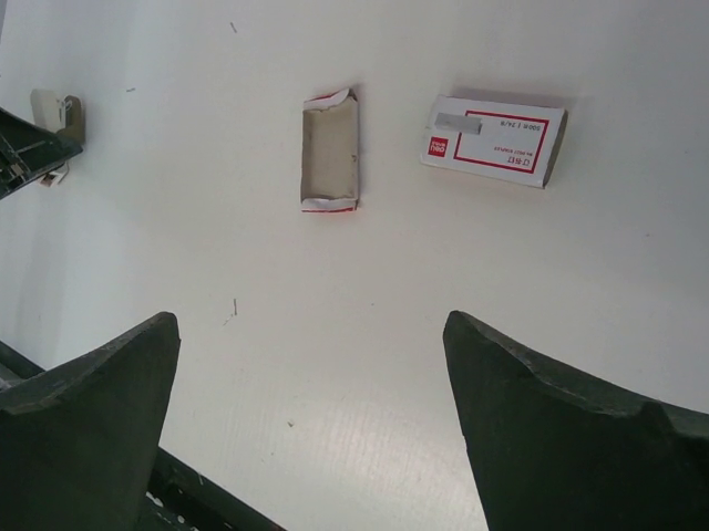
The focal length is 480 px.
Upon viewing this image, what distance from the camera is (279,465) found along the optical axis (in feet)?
1.06

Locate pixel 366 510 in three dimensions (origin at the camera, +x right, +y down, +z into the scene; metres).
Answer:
(0.006, 0.148, 0.288)

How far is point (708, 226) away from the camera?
21.7cm

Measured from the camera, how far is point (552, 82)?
0.25 metres

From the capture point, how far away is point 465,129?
0.26 m

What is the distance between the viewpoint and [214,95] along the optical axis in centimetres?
38.0

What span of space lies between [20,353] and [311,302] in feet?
1.35

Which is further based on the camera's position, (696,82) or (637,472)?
(696,82)

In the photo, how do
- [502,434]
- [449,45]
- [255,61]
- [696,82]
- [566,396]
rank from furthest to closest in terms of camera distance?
[255,61] > [449,45] > [696,82] > [502,434] > [566,396]

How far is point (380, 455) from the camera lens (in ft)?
0.94

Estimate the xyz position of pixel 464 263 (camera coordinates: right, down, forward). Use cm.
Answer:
(6.0, -0.1, 26.9)

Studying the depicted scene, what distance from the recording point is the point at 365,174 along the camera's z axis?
0.997ft

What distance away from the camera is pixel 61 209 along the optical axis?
0.49 meters

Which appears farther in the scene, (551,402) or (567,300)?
(567,300)

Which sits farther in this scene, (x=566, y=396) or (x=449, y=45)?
(x=449, y=45)

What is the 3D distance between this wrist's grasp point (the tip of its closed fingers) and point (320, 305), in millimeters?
166

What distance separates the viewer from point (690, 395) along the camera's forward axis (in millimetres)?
216

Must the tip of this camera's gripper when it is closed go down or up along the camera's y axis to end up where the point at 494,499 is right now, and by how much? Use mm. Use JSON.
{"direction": "down", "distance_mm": 37}

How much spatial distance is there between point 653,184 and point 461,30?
134mm

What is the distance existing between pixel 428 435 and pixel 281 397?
0.11 metres

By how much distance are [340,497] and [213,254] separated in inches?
7.78

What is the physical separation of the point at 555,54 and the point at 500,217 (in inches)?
3.45

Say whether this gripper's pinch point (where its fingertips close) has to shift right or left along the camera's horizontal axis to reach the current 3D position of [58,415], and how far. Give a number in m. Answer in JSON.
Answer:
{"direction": "left", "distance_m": 0.035}

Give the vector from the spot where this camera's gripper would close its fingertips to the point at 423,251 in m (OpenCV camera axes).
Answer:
(0.053, -0.025, 0.133)

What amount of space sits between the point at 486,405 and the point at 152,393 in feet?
0.28

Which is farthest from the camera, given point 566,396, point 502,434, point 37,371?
point 37,371

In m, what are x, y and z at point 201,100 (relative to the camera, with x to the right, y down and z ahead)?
(-0.129, -0.138, 0.388)
